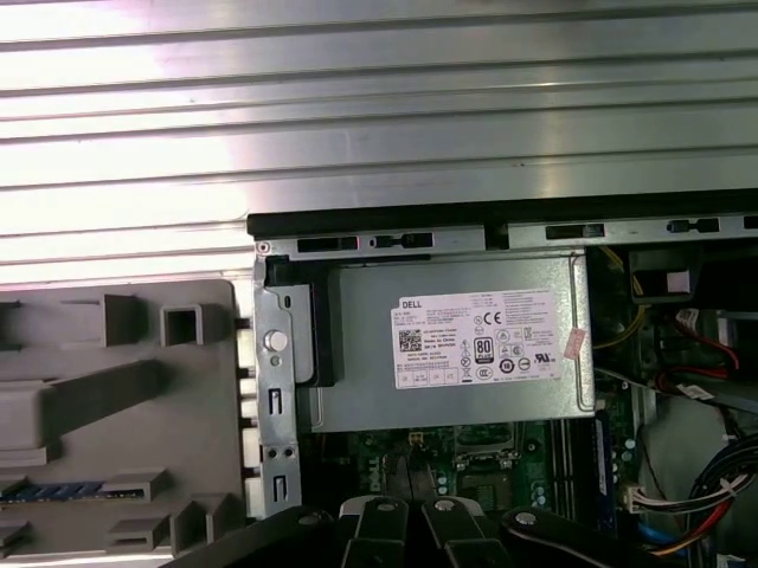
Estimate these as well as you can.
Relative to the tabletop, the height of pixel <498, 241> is 17 centimetres.
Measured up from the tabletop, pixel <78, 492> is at 2 centimetres.
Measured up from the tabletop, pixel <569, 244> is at 17 centimetres.
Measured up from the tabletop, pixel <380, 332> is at 16 centimetres.
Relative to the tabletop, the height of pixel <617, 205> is 17 centimetres.
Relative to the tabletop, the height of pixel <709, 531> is 6 centimetres.
